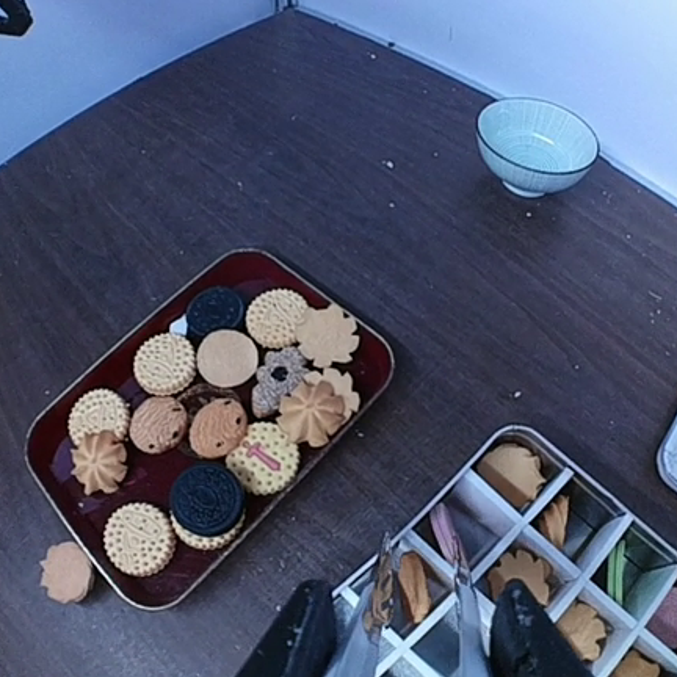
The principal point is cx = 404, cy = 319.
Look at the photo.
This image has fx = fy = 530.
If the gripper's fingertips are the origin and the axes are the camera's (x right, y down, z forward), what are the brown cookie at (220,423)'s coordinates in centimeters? -12.0, 1.3, 23.2
